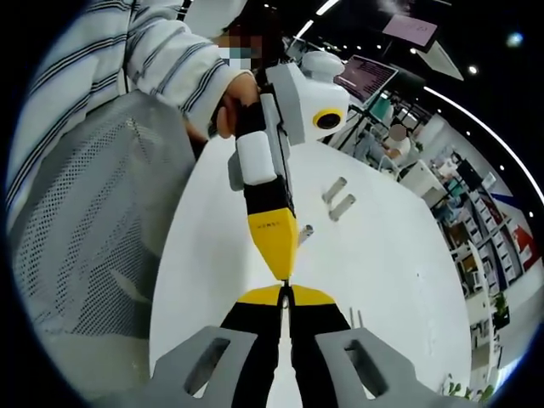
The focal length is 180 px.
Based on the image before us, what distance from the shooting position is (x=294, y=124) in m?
0.15

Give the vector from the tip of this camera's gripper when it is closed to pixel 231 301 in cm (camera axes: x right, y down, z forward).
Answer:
(-6.4, 5.3, 6.6)

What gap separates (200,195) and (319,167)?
326 mm

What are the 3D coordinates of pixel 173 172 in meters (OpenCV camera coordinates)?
(-0.175, -0.056, 0.254)

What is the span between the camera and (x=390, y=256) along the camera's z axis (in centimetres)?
37.4

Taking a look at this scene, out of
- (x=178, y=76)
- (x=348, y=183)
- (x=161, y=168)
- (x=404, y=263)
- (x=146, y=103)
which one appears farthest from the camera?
(x=348, y=183)

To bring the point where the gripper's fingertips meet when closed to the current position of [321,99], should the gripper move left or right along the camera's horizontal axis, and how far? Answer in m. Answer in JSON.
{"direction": "right", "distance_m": 0.028}

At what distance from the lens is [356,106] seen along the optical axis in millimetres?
563

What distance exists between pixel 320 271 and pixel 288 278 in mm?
178

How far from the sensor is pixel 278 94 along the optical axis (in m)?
0.12

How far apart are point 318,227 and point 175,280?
10.03 inches

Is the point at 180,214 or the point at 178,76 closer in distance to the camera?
the point at 178,76

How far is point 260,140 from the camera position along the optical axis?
0.10 meters

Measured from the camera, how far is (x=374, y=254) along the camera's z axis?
35.2 centimetres

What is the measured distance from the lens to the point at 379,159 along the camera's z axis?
1862 mm

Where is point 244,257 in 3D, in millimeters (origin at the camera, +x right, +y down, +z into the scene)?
(-50, 69, 236)

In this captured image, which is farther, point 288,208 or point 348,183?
point 348,183

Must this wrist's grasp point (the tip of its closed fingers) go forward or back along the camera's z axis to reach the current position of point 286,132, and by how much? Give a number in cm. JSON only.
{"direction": "forward", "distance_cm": 3.2}

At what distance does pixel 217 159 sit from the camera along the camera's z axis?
334 millimetres

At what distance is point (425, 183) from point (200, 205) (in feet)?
11.96

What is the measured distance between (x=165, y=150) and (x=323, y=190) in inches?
13.38

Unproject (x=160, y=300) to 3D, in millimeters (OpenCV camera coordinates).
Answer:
(-139, 108, 152)

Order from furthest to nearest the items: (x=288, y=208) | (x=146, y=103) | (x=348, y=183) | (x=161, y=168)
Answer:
(x=348, y=183), (x=161, y=168), (x=146, y=103), (x=288, y=208)

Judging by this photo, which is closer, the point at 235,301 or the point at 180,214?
the point at 235,301

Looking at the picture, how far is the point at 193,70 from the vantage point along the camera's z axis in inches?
5.16

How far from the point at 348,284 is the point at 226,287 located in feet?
0.66

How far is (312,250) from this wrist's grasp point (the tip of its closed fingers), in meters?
0.17
